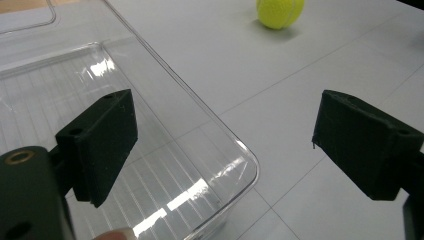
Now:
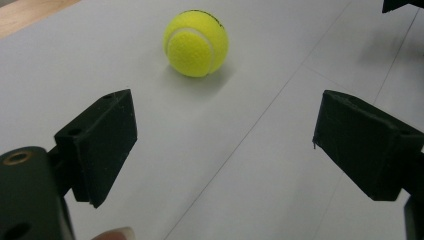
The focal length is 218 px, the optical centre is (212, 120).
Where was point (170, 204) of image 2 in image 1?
[252, 84]
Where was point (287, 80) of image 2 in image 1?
[342, 45]
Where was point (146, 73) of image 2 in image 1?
[237, 22]
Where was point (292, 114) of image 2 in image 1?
[345, 63]
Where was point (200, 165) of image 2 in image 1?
[274, 72]
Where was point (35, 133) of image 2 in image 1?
[164, 34]
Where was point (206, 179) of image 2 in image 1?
[278, 79]
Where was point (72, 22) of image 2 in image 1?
out of view
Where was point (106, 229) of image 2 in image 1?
[209, 85]
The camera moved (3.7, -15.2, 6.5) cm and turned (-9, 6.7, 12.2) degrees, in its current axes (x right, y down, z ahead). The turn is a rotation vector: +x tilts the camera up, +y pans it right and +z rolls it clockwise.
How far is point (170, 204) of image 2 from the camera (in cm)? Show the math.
Match in image 1: (252, 84)
Lens distortion: small
Without the rotation = (252, 84) rotated by (9, -6.7, -12.2) degrees = (215, 43)
Shift in y = 43 - 204 = -161 px
Pixels from centre = 43 - 120 = -77 px
Depth = (focal length * move down - pixels from centre * move ahead) / shift = (218 * (-15.2) - (-77) * 6.5) / (-161) = (-3313.6 - (-500.5)) / (-161) = -2813.1 / (-161) = 17.5 cm
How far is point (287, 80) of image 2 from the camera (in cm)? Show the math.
Match in image 1: (342, 45)
Lens distortion: small
Without the rotation = (342, 45) rotated by (9, -6.7, -12.2) degrees = (296, -14)
Shift in y = -14 - 80 = -94 px
Pixels from centre = -14 - 120 = -134 px
Depth = (focal length * move down - pixels from centre * move ahead) / shift = (218 * (-15.2) - (-134) * 6.5) / (-94) = (-3313.6 - (-871)) / (-94) = -2442.6 / (-94) = 26.0 cm
